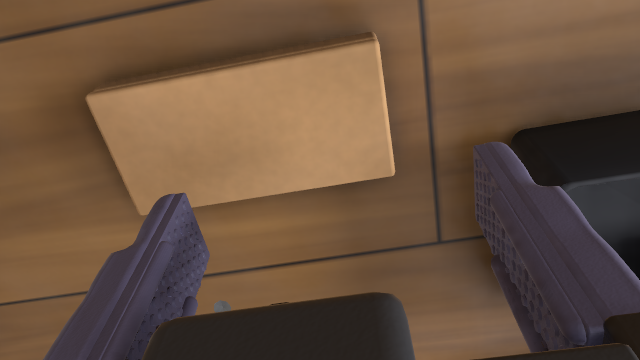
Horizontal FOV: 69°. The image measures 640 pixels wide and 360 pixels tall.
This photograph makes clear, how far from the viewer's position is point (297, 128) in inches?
7.54

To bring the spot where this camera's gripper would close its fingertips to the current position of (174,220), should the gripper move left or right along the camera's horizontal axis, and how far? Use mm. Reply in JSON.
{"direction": "left", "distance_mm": 49}

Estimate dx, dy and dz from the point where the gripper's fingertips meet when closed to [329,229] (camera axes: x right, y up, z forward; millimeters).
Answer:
(1, -17, 81)

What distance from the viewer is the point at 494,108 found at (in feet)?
0.672

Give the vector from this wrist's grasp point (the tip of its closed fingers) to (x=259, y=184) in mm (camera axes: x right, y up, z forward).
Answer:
(-31, 6, 47)

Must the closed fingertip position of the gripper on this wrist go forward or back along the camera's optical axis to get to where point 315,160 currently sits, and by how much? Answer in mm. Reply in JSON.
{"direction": "forward", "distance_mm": 41}

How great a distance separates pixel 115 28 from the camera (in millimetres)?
190

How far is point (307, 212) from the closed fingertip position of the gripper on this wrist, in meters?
0.077

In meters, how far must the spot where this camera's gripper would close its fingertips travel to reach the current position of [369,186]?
0.071

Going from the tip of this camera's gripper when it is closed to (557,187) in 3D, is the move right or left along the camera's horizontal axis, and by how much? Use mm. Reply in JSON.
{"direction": "right", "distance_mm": 56}

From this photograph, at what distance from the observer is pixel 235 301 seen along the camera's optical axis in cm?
26.6

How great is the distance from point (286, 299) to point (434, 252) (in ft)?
0.287

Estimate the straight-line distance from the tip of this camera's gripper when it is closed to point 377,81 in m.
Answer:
0.055

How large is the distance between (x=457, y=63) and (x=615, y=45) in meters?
0.064

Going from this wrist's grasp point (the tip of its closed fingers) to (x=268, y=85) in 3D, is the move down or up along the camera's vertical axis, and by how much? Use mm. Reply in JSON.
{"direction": "up", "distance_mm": 45}

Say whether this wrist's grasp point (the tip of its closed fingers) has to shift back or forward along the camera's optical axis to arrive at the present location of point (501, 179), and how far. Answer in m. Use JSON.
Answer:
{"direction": "back", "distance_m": 0.032}

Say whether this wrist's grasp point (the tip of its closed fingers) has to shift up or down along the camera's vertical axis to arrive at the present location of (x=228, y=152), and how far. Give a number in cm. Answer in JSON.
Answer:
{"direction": "up", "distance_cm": 2.0}

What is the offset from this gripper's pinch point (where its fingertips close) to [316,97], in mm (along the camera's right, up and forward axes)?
(-5, 41, 27)

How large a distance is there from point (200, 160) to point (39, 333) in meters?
0.176

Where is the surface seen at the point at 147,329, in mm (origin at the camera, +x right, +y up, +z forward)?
(-44, -38, 117)
